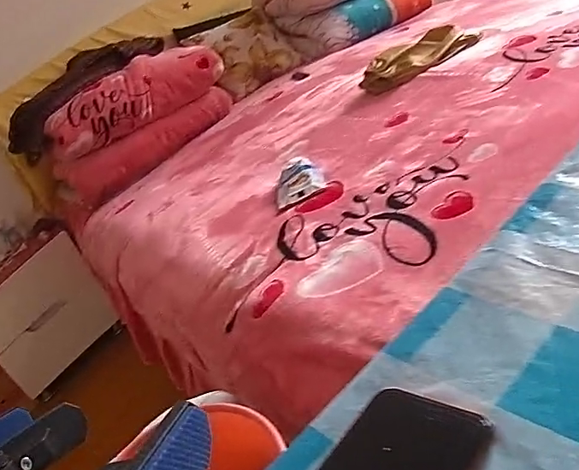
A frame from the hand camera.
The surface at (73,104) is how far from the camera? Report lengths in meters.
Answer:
Roughly 1.575 m
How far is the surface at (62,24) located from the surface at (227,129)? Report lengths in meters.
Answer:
Roughly 1.043 m
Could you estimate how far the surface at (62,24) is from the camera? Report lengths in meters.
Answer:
Roughly 2.010 m
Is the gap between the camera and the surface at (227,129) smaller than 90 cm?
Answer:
No
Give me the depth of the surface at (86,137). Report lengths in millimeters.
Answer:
Roughly 1567 mm
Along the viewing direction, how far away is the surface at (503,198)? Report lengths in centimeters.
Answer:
Roughly 53.7 cm
